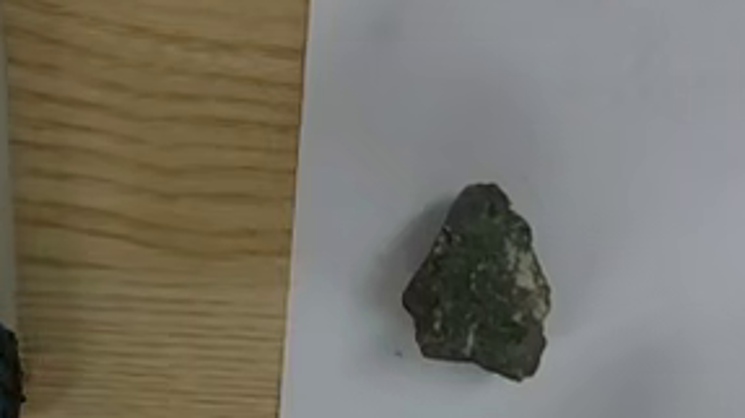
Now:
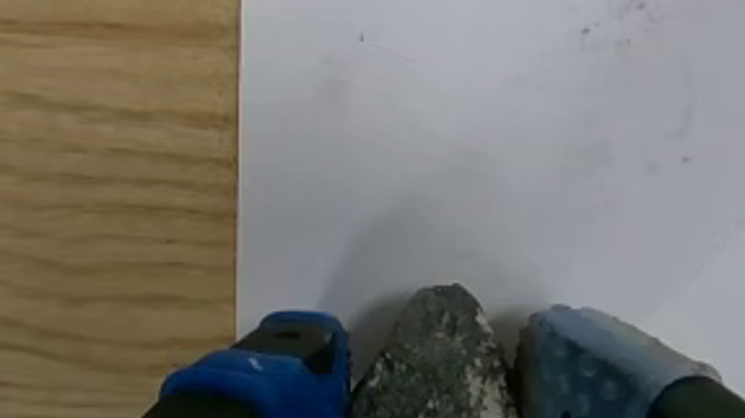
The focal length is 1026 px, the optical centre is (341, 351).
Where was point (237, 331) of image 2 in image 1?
[292, 223]
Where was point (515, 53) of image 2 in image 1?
[516, 5]
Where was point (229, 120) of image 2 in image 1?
[299, 52]
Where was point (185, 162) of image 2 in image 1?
[262, 84]
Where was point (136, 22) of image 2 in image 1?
out of view
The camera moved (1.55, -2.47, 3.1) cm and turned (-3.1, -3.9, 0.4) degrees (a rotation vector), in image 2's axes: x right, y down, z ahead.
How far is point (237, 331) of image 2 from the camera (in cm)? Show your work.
Same point in image 1: (292, 223)
Lens distortion: small
With the camera's turn undone = (292, 223) rotated by (3.1, 3.9, -0.4) degrees = (361, 166)
Parallax in y = 166 − 331 = -165 px
Pixels from centre = 166 − 351 = -185 px
Depth = (focal length × move down − pixels from centre × move ahead) ÷ parallax = (1026 × (-2.47) − (-185) × 3.1) ÷ (-165) = (-2534.22 − (-573.5)) ÷ (-165) = -1960.72 ÷ (-165) = 11.9 cm
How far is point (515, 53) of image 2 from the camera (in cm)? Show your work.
Same point in image 1: (516, 5)
Lens distortion: small
With the camera's turn undone = (516, 5) rotated by (3.1, 3.9, -0.4) degrees = (590, -65)
Parallax in y = -65 − 53 = -118 px
Pixels from centre = -65 − 351 = -416 px
Depth = (focal length × move down − pixels from centre × move ahead) ÷ parallax = (1026 × (-2.47) − (-416) × 3.1) ÷ (-118) = (-2534.22 − (-1289.6)) ÷ (-118) = -1244.62 ÷ (-118) = 10.5 cm
